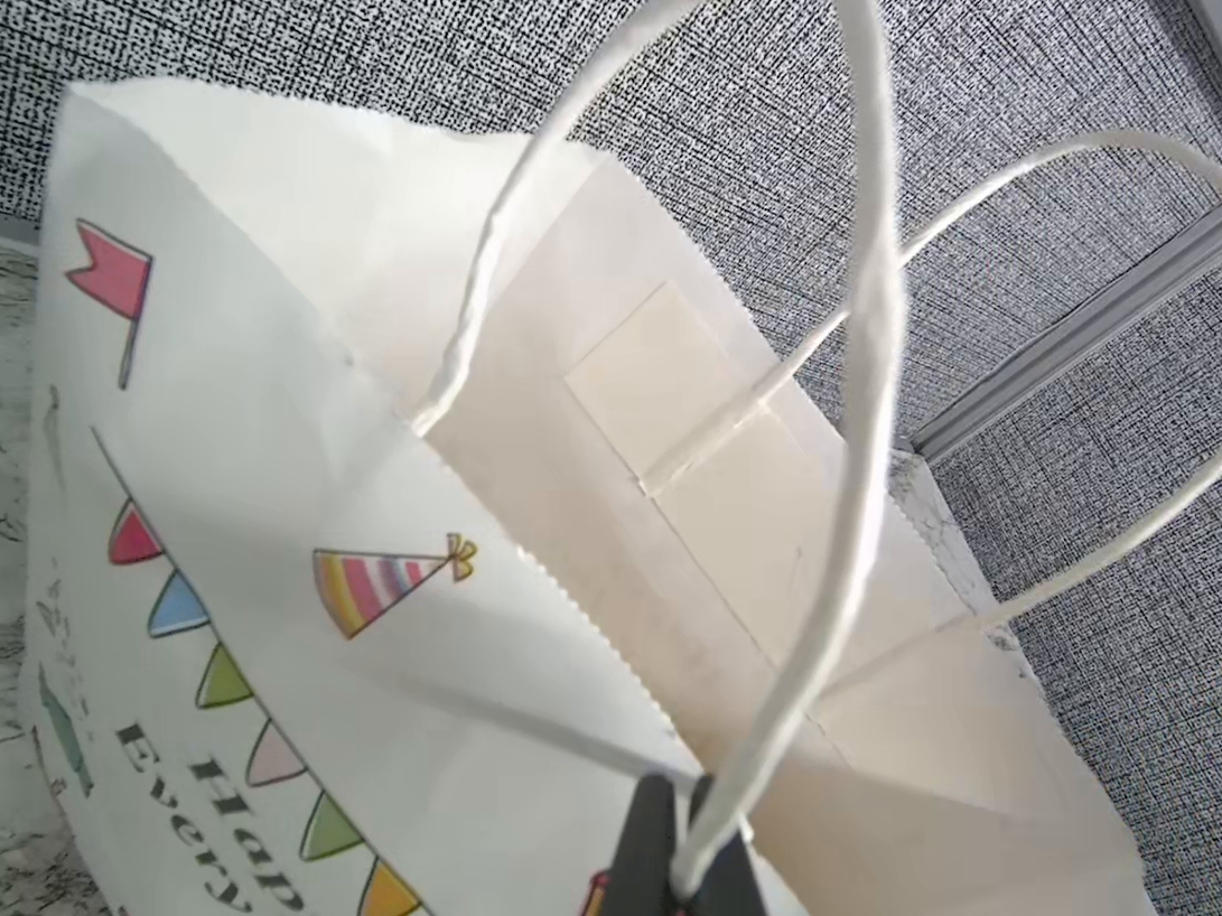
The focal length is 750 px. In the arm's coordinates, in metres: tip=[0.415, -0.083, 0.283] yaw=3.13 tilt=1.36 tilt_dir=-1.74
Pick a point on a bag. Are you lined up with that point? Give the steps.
Bag: at (354, 730)
Going straight down, the gripper lands at: (525, 888)
Gap right in the image ≈ -0.025 m
Gap up in the image ≈ 0.022 m
Image right, in the arm's axes = (cos(yaw), sin(yaw)) = (cos(3.13), sin(3.13)) = (-1.000, 0.012)
Image up, in the arm's axes = (-sin(yaw), cos(yaw)) = (-0.012, -1.000)
Move = gap right · image right + gap up · image up = -0.025 · (-1.000, 0.012) + 0.022 · (-0.012, -1.000) = (0.025, -0.022) m
Target = tip + move = (0.415, -0.083) + (0.025, -0.022) = (0.440, -0.105) m
Distance to move = √(0.025² + (-0.022)²) = 0.033 m
Lined up (within 0.02 m)? 0.033 ≥ 0.02, so no
